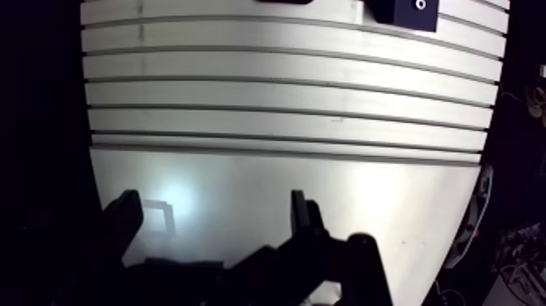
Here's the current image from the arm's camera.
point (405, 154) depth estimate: 0.55 m
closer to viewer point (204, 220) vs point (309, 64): Point (309, 64)
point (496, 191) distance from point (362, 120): 1.87 m
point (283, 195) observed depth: 0.57 m
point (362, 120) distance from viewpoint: 0.52 m
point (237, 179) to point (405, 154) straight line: 0.32 m
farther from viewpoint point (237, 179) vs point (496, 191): Point (496, 191)
